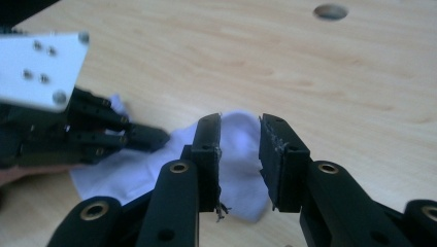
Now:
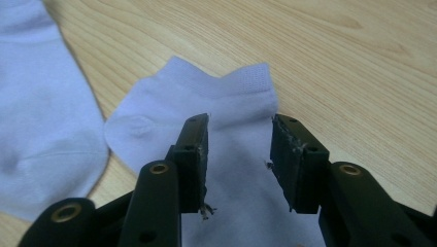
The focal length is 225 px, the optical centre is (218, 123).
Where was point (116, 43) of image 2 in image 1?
[165, 121]
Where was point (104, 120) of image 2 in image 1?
hidden
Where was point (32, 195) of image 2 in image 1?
hidden
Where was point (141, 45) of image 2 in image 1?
[180, 119]
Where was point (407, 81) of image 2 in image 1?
[347, 111]
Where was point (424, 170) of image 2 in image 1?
[367, 162]
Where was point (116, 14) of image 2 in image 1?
[162, 104]
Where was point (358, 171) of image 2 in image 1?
on the gripper
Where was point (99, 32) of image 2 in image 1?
[154, 116]
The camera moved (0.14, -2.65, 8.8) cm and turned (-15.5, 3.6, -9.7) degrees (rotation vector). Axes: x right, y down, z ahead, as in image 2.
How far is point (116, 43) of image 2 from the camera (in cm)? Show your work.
In image 1: (165, 121)
Lens distortion: small
Without the rotation = (165, 121) rotated by (15.5, -3.6, 9.7) degrees = (154, 47)
Shift in x = 154 − 116 = 38 px
Pixels from centre = 154 − 218 = -64 px
Depth = (focal length × move right − pixels from centre × move ahead) ÷ shift = (225 × 0.14 − (-64) × 8.8) ÷ 38 = (31.5 − (-563.2)) ÷ 38 = 594.7 ÷ 38 = 15.7 cm
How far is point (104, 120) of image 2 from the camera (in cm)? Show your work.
In image 1: hidden, so can't triangulate
Depth by eye ≈ 13.5 cm
